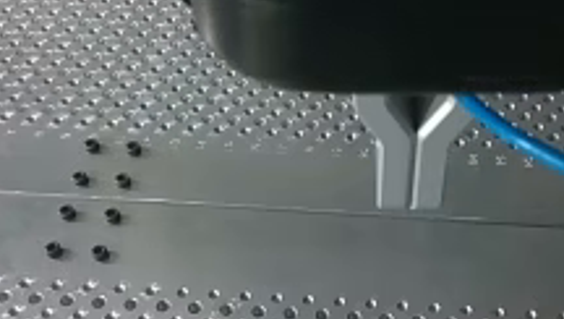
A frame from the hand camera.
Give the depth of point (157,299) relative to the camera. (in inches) 19.9in
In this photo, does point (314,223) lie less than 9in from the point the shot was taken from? no
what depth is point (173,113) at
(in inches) 24.0in
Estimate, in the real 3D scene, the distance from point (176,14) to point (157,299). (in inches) 10.9in
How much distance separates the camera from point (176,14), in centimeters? 68.5cm
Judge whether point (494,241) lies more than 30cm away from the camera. yes
